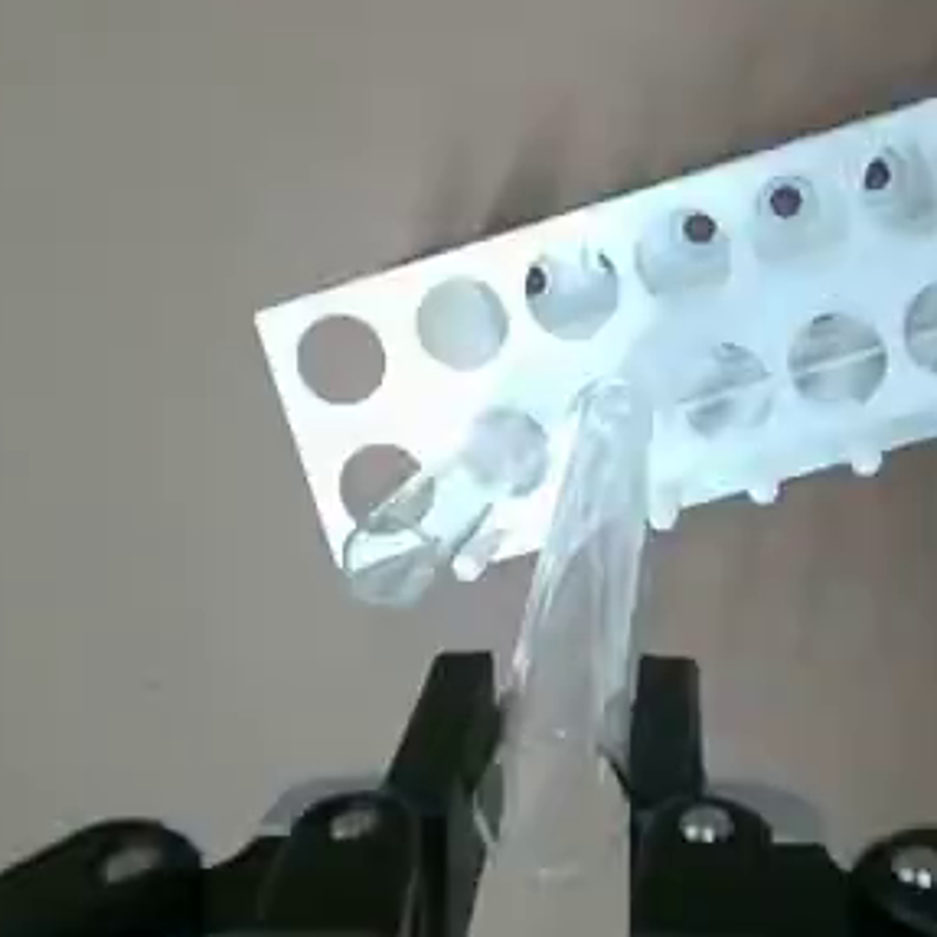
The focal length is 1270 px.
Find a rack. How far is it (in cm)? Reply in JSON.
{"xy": [726, 328], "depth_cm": 30.3}
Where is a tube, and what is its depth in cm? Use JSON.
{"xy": [576, 605], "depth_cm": 16.0}
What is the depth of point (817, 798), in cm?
41.8
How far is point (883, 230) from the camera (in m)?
0.297
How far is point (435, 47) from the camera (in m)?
0.395
